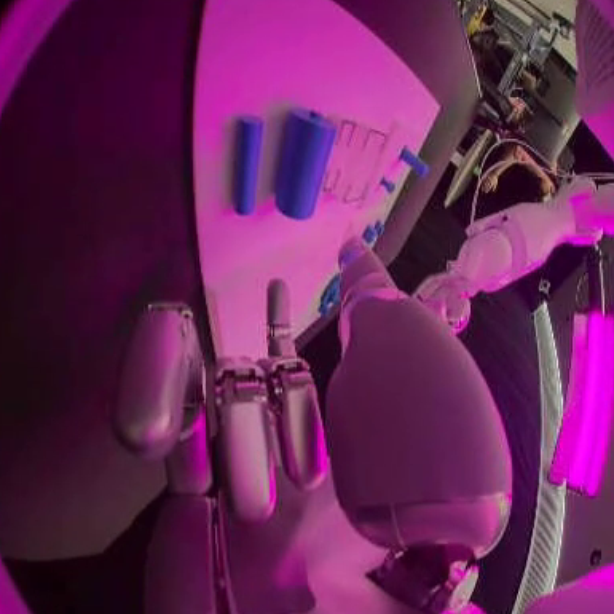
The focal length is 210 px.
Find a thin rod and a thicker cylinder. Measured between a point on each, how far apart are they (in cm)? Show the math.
Thin rod: pixel (247, 163), depth ≈ 9.9 cm
Thicker cylinder: pixel (303, 163), depth ≈ 11.7 cm
Offset across the image ≈ 3.1 cm
Depth offset = 11.7 - 9.9 = 1.8 cm
Straight-line distance = sqrt(offset across the image^2 + depth offset^2) = sqrt(3.1^2 + 1.8^2) = 3.6 cm
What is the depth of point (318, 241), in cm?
25.5
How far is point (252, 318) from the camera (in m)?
0.238
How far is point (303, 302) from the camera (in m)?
0.337
